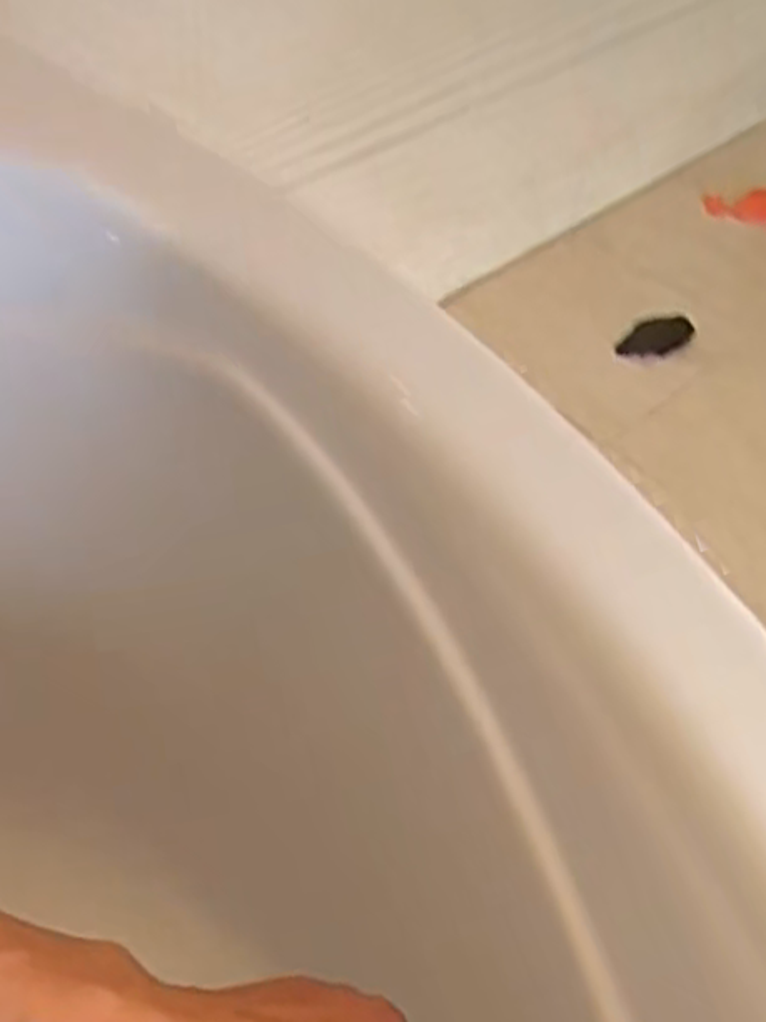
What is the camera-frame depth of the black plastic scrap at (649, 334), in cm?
131.0
